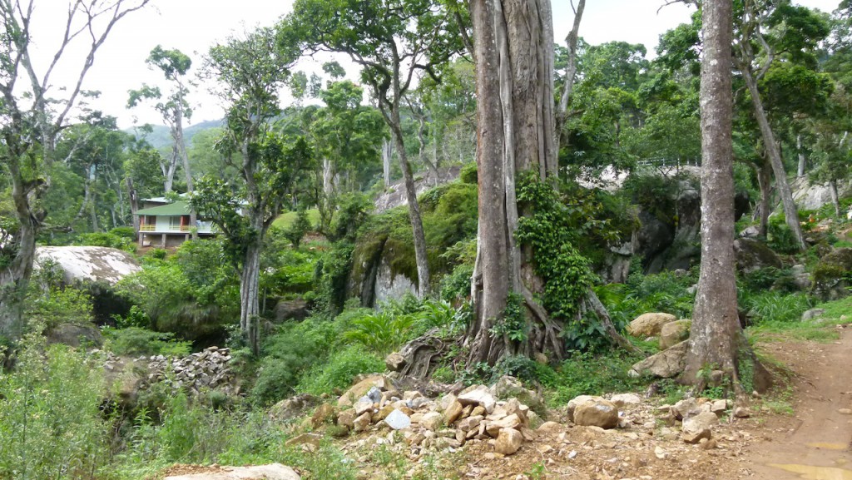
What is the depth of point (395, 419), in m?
5.42
